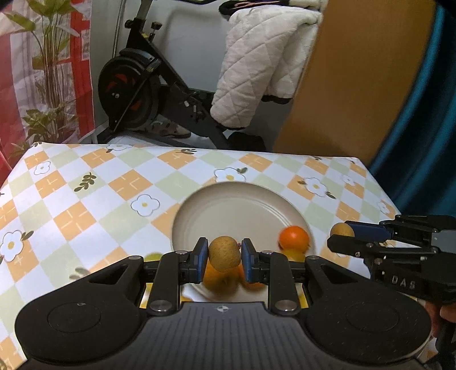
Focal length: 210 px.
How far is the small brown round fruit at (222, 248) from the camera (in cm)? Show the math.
Actual span ≈ 2.3 cm
Opposite edges: (218, 237), (229, 268)
Span in the image = sqrt((229 - 218)^2 + (268 - 237)^2) = 33 px
Distance from the camera = focal length * actual span / span in the image = 210 * 2.3 / 33 = 14.6 cm
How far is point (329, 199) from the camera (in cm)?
39.5
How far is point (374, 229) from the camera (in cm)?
18.2
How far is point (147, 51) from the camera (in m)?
0.852
